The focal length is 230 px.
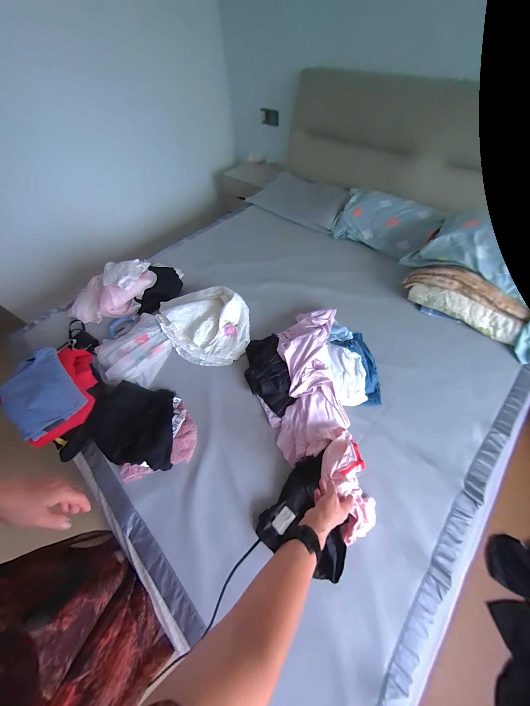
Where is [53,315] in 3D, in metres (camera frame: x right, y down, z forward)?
(-1.046, -0.184, 1.135)

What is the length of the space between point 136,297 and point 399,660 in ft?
4.783

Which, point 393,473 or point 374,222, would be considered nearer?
point 393,473

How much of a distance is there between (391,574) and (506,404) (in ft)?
2.255

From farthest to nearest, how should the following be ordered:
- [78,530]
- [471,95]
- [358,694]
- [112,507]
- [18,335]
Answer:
[471,95]
[18,335]
[78,530]
[112,507]
[358,694]

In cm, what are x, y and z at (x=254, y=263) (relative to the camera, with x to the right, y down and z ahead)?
(-5.8, -48.7, 124.5)

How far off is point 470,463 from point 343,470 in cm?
43.5

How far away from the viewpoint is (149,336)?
3.132 ft

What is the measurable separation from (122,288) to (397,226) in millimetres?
1392

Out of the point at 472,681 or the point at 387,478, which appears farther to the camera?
the point at 472,681

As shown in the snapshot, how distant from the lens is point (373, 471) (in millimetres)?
704

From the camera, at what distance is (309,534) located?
411 mm

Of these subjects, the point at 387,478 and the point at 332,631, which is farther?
the point at 387,478

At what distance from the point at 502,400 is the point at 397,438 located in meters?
0.418

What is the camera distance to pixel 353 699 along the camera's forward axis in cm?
47.9

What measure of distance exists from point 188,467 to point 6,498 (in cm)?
46.7

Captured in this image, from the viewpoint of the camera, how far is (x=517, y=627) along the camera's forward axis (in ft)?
2.911

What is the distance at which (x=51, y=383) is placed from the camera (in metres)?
0.753

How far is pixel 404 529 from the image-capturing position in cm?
61.6

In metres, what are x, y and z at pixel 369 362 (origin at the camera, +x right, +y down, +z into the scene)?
(0.385, 0.036, 0.842)

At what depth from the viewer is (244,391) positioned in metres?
0.866

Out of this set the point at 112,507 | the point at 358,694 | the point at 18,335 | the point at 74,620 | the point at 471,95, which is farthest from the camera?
the point at 471,95

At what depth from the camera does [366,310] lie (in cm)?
105.5
